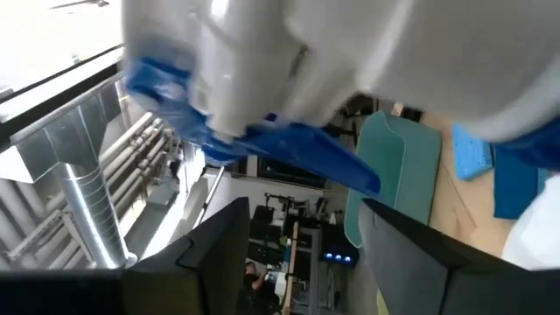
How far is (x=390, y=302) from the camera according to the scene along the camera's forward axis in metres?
0.082

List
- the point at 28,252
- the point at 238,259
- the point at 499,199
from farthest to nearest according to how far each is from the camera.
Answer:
the point at 28,252, the point at 499,199, the point at 238,259

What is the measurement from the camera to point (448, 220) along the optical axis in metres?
0.475

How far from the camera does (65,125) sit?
1.795 meters

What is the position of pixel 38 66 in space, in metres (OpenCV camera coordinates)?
(-1.752, -0.674, 2.023)

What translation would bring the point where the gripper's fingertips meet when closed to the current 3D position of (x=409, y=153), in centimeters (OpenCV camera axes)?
(22.6, -3.1, 41.1)

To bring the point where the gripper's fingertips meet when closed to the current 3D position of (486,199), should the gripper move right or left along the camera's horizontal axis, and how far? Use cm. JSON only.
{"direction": "right", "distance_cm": 28.0}

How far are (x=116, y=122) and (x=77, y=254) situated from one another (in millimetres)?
1415

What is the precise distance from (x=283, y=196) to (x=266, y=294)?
187.7 cm

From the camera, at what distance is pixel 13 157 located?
5.113ft

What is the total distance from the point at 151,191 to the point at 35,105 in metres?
2.866

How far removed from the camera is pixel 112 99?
7.273 feet

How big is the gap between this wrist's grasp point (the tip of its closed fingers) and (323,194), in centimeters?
530.3

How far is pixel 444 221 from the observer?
0.487 metres

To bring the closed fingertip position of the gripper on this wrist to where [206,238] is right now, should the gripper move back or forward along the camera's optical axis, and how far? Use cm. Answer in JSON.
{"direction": "back", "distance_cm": 3.9}

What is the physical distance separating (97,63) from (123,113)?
60.28 inches

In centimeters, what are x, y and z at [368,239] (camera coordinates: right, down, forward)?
(2.9, 2.7, 9.5)

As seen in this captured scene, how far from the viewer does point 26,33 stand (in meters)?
1.915

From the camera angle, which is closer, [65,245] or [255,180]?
[65,245]

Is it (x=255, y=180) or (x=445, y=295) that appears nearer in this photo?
(x=445, y=295)

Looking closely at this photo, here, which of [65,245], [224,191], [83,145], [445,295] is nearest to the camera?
[445,295]

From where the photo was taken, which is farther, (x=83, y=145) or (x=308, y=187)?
(x=308, y=187)

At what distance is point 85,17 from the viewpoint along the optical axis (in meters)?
2.393

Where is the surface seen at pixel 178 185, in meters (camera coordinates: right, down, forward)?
(-1.546, 0.369, 4.220)

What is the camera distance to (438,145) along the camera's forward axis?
53.4 centimetres

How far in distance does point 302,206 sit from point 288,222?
54.6 centimetres

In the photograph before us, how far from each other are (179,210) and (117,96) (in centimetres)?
247.4
